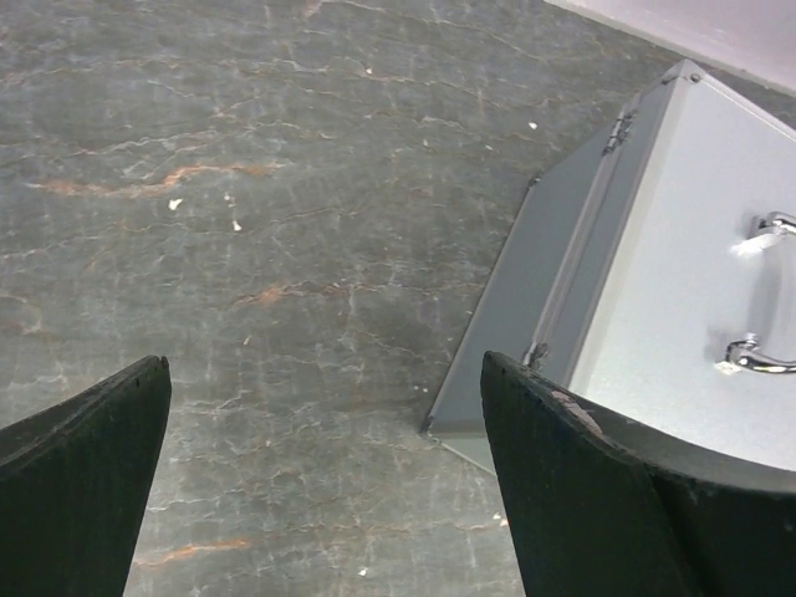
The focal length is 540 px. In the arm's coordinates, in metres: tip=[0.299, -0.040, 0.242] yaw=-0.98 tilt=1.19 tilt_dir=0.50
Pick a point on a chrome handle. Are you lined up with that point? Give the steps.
Chrome handle: at (777, 226)
Going straight down, the gripper lands at: (249, 425)
Error right in the picture ≈ 0.267 m
Error up in the picture ≈ 0.096 m
Picture right, in the arm's axes = (cos(yaw), sin(yaw)) = (cos(-0.98), sin(-0.98)) = (0.557, -0.830)
Picture up, in the arm's axes = (-sin(yaw), cos(yaw)) = (0.830, 0.557)
Move = error right · picture right + error up · picture up = 0.267 · (0.557, -0.830) + 0.096 · (0.830, 0.557) = (0.228, -0.168) m
Goal = tip + move = (0.299, -0.040) + (0.228, -0.168) = (0.527, -0.208) m
Length of the move = √(0.228² + (-0.168)²) = 0.283 m
Lined up (within 0.02 m)? 0.283 ≥ 0.02, so no
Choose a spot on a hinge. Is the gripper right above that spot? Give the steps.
Hinge: at (620, 131)
Going straight down, the gripper lands at: (249, 425)
Error right in the picture ≈ 0.220 m
Error up in the picture ≈ 0.179 m
Picture right, in the arm's axes = (cos(yaw), sin(yaw)) = (cos(-0.98), sin(-0.98)) = (0.557, -0.830)
Picture up, in the arm's axes = (-sin(yaw), cos(yaw)) = (0.830, 0.557)
Move = error right · picture right + error up · picture up = 0.220 · (0.557, -0.830) + 0.179 · (0.830, 0.557) = (0.271, -0.083) m
Goal = tip + move = (0.299, -0.040) + (0.271, -0.083) = (0.570, -0.123) m
Length of the move = √(0.271² + (-0.083)²) = 0.283 m
Lined up (within 0.02 m)? 0.283 ≥ 0.02, so no
